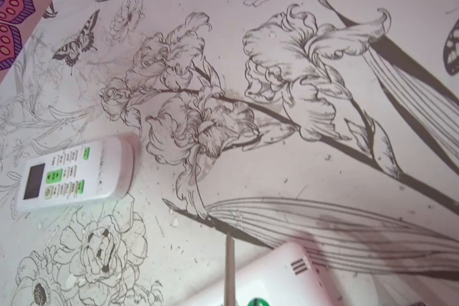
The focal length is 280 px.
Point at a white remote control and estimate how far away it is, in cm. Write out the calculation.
Position in the image: (86, 173)
Opposite edges: (69, 147), (79, 203)
Apparent span = √((79 − 69)² + (203 − 147)²) = 57 px
True span ≈ 5.7 cm
Depth = focal length × true span ÷ apparent span = 280 × 5.7 ÷ 57 = 28.0 cm
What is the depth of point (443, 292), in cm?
13.8
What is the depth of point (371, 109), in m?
0.178
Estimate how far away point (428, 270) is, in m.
0.143
